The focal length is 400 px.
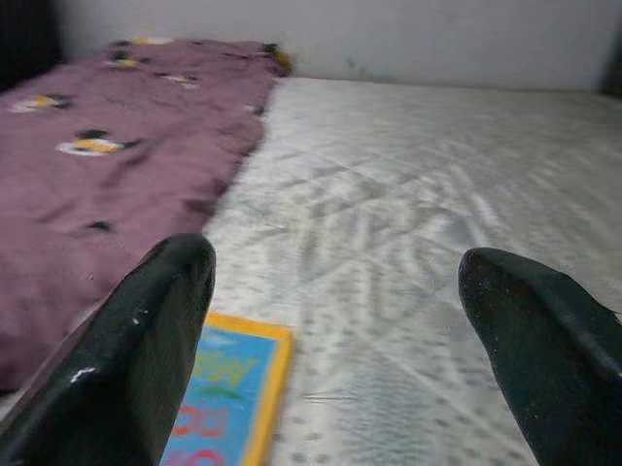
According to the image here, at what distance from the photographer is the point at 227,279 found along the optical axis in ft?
1.322

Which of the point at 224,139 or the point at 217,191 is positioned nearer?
the point at 217,191

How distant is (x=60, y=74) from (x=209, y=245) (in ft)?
3.813

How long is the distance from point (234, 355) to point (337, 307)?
0.366 ft

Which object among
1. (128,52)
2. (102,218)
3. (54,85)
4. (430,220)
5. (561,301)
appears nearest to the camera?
(561,301)

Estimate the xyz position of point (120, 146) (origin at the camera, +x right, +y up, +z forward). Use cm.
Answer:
(-32.6, 14.5, 65.8)

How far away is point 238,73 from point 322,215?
2.629 ft

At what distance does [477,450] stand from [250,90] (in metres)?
0.942

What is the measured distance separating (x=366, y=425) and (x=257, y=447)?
7.7 cm

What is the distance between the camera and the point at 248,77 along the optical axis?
1135 millimetres

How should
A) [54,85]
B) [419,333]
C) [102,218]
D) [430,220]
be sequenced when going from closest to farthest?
[419,333] < [102,218] < [430,220] < [54,85]

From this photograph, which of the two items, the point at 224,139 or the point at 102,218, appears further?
the point at 224,139

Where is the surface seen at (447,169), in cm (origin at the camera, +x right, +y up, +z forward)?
(23.1, 11.0, 69.0)

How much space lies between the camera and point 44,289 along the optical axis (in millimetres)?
309

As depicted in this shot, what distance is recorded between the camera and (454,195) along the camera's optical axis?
1.960 ft

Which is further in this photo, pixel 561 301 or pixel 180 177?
pixel 180 177

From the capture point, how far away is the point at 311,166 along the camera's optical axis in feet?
2.183

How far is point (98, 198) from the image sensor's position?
1.557 feet

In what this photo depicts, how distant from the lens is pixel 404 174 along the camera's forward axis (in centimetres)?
65.8

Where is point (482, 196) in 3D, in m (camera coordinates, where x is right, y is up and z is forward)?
(0.255, 0.055, 0.600)

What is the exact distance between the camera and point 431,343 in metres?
0.340

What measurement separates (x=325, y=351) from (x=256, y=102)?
73.9 cm

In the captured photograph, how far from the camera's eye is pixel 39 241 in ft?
1.130
